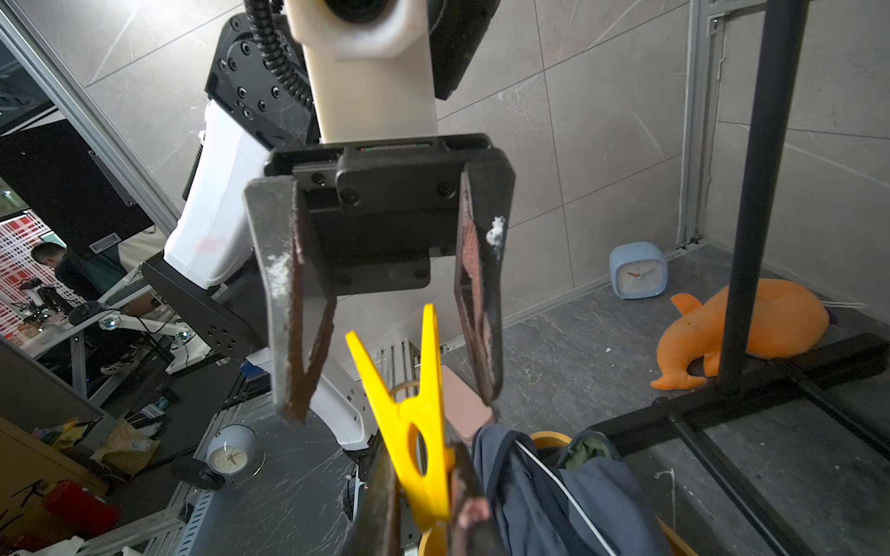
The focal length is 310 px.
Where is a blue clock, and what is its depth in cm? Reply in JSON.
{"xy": [638, 265], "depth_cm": 59.5}
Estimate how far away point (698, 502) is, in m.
0.372
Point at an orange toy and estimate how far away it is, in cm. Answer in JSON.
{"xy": [789, 321], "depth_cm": 41.9}
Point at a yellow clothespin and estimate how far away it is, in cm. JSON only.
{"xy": [412, 415], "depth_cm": 8.7}
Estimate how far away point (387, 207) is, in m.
0.127
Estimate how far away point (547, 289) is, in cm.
77.4
